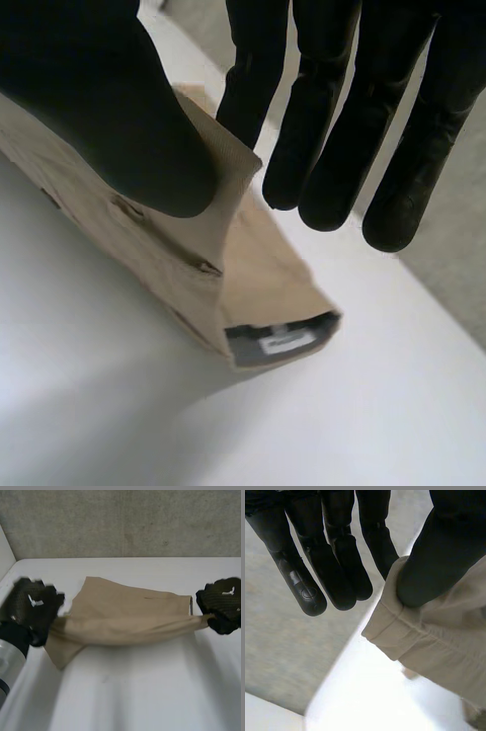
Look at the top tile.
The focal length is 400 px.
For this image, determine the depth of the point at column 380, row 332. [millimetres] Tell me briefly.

Estimated at 488 mm.

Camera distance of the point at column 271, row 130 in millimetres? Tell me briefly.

Depth: 799 mm.

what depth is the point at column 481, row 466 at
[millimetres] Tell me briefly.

That's 413 mm.

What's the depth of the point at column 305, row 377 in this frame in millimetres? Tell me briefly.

Maybe 358 mm.

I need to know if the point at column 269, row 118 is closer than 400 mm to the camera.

No

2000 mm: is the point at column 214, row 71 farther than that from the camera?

No

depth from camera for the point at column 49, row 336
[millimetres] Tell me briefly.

I'd say 258 mm.

